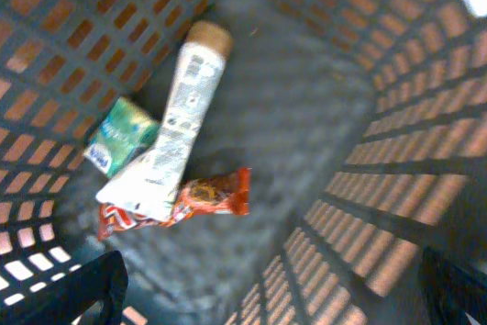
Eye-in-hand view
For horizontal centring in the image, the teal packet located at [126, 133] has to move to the right.
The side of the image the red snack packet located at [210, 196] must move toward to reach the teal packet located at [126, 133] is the left.
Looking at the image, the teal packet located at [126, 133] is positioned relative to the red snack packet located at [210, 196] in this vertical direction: up.
